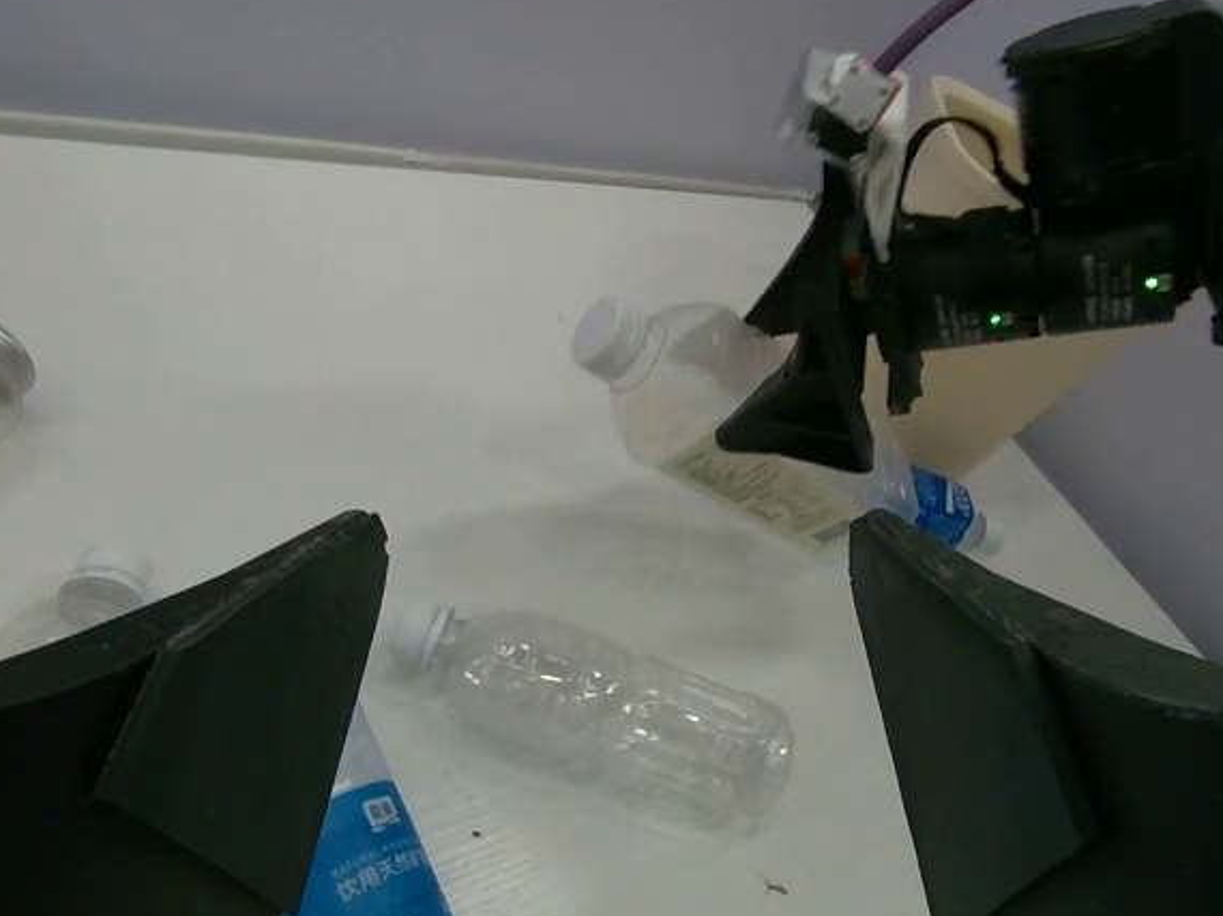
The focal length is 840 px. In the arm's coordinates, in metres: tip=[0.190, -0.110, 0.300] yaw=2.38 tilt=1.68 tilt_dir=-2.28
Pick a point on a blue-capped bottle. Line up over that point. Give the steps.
Blue-capped bottle: at (374, 880)
Where the gripper would land: (370, 909)
Offset right in the image ≈ 0.000 m
Offset up in the image ≈ 0.009 m
Image right, in the arm's axes = (cos(yaw), sin(yaw)) = (cos(2.38), sin(2.38)) = (-0.724, 0.690)
Image up, in the arm's axes = (-sin(yaw), cos(yaw)) = (-0.690, -0.724)
Move = offset right · image right + offset up · image up = 0.000 · (-0.724, 0.690) + 0.009 · (-0.690, -0.724) = (-0.006, -0.007) m
Goal = tip + move = (0.190, -0.110) + (-0.006, -0.007) = (0.184, -0.117) m
Distance to move = √((-0.006)² + (-0.007)²) = 0.009 m
Already lined up (within 0.02 m)? 0.009 < 0.02, so yes
